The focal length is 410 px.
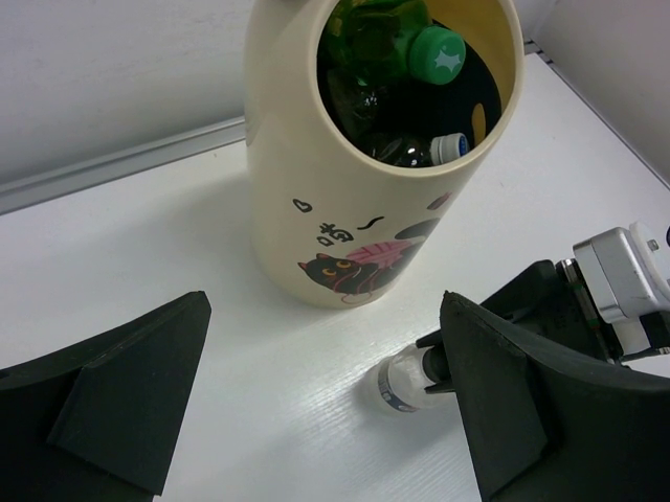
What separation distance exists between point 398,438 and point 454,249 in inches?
9.81

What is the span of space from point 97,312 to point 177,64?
1.041 ft

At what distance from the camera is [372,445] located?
42.3 centimetres

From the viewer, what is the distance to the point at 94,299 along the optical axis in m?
0.444

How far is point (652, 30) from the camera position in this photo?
2.223 ft

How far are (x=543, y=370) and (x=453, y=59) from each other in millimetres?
219

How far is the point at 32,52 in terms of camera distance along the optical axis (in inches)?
16.70

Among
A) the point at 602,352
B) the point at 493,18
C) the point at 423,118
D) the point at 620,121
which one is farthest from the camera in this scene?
the point at 620,121

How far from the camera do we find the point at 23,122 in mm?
476

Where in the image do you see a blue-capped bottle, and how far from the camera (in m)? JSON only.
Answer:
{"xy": [448, 145], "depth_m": 0.314}

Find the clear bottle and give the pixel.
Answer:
(403, 382)

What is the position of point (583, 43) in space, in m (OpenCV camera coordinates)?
(0.466, -0.397, 0.773)

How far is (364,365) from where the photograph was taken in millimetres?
459

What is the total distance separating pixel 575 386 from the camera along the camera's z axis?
0.066 m

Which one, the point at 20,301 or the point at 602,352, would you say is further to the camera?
the point at 20,301

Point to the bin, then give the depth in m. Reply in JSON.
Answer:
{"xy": [304, 188], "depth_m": 0.298}

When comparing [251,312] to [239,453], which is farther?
[251,312]

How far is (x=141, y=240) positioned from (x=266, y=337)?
18.9cm

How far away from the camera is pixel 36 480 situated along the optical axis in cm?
6.8

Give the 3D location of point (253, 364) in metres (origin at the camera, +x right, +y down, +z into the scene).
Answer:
(-0.091, 0.122, 0.441)

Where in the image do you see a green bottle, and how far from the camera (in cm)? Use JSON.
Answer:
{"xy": [382, 42], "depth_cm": 26.6}
